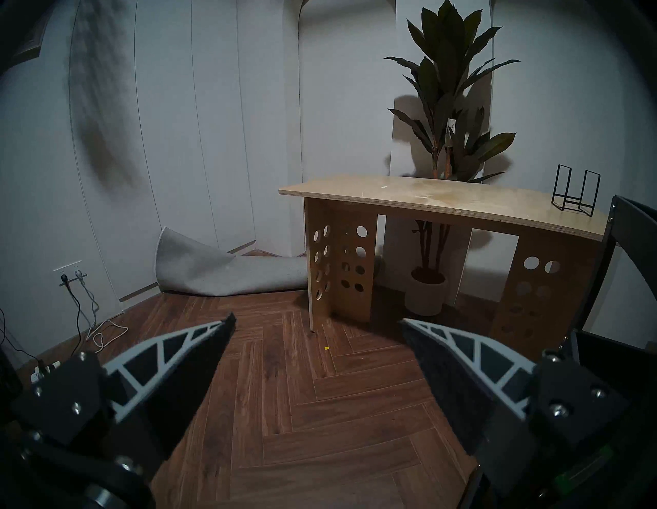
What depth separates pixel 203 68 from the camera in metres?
1.49

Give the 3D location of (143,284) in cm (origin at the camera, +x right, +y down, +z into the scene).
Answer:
(-115.9, 20.5, 149.5)

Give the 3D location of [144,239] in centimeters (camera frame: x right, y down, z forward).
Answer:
(-111.2, -8.5, 145.1)

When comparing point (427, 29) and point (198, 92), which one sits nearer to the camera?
point (427, 29)

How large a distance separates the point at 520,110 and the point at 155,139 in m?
2.07

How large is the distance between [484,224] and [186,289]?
1669 millimetres

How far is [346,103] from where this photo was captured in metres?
1.61

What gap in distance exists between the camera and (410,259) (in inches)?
59.39

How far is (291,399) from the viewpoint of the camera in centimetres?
94.2

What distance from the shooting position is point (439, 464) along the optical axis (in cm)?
67.8

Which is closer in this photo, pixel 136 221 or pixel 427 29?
pixel 427 29

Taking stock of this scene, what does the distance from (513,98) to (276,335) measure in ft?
5.80

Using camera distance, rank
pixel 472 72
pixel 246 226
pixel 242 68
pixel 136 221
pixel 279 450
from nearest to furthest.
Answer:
pixel 279 450 → pixel 472 72 → pixel 136 221 → pixel 242 68 → pixel 246 226

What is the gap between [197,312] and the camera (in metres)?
1.45

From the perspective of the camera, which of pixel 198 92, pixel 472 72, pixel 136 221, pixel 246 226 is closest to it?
pixel 472 72

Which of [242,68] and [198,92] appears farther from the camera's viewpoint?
[242,68]

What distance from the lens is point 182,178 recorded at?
1.58 metres

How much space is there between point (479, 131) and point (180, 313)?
1.89 metres

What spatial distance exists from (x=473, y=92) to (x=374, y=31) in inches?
30.15

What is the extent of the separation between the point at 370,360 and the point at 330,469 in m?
0.50

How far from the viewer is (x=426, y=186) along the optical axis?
100.4 centimetres

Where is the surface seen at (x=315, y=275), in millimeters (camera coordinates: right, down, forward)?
(-38, 109, 1189)

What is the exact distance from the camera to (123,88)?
1114 millimetres
